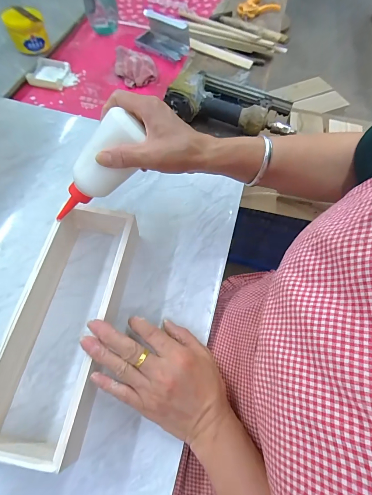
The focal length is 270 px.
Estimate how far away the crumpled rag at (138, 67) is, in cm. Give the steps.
Edge pixels: (114, 68), (156, 68)
Real span: about 9.6 cm
Apparent span = 156 - 114 = 42 px
Distance = focal length * real span / apparent span = 270 * 9.6 / 42 = 61.7 cm
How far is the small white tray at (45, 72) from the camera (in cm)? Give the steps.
Edge pixels: (25, 75), (63, 83)
Real span: about 8.6 cm
Apparent span = sqrt((63 - 25)^2 + (83 - 75)^2) = 39 px
Distance = focal length * real span / apparent span = 270 * 8.6 / 39 = 59.5 cm
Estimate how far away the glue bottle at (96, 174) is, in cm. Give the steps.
Edge pixels: (128, 113), (58, 220)
Real span: about 15.2 cm
Apparent span = sqrt((128 - 58)^2 + (220 - 113)^2) = 128 px
Distance = focal length * real span / apparent span = 270 * 15.2 / 128 = 32.1 cm
